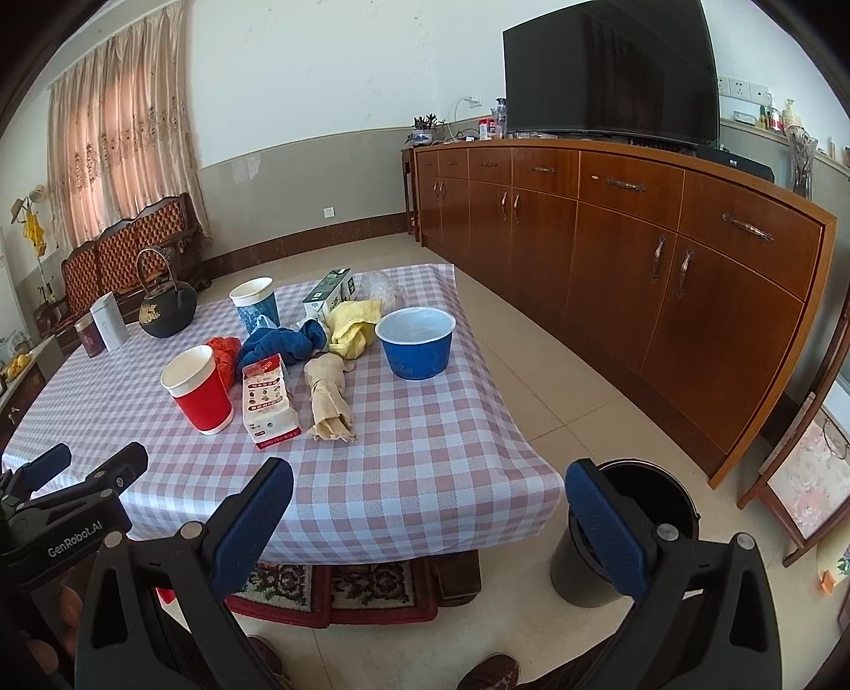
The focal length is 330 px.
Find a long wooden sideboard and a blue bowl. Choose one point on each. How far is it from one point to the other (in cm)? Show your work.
Long wooden sideboard: pixel (677, 272), depth ≈ 62.5 cm
Blue bowl: pixel (408, 355), depth ≈ 33.3 cm
Difference in the image plane ≈ 68.9 cm
Depth difference = 62.5 - 33.3 = 29.2 cm
Total distance = √(difference in the image plane² + depth difference²) = √(68.9² + 29.2²) = 74.8 cm
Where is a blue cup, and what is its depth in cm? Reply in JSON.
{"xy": [252, 298], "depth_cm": 40.7}
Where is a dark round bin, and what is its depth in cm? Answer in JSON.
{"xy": [579, 580], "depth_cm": 41.2}
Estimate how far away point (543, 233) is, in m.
1.095
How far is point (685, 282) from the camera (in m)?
0.611
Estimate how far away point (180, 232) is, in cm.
163.6
